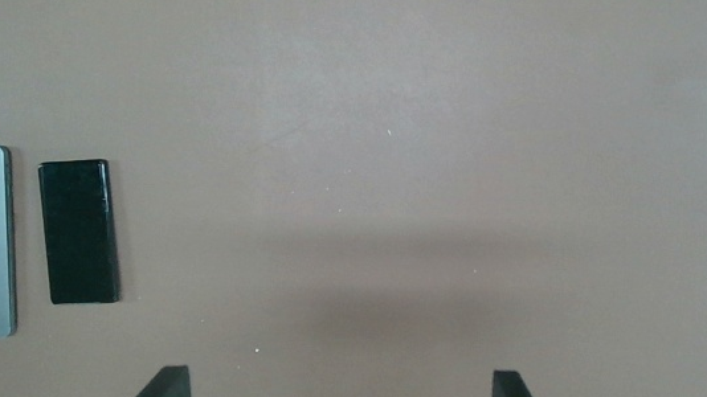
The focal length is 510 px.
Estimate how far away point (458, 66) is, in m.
0.55
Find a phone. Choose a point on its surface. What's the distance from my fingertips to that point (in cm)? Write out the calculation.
Where the fingertips would meet: at (346, 381), depth ≈ 16.4 cm
Phone: at (80, 230), depth ≈ 55.6 cm
Ahead = object depth - fingertip depth = 55.6 - 16.4 = 39.2 cm
Right of the fingertips ≈ -31.8 cm
Down from the fingertips ≈ -2.1 cm
Total distance = sqrt(ahead^2 + right^2 + down^2) = sqrt(39.2^2 + (-31.8)^2 + (-2.1)^2) = 50.5 cm
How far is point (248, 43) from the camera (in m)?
0.55
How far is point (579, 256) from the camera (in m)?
0.57
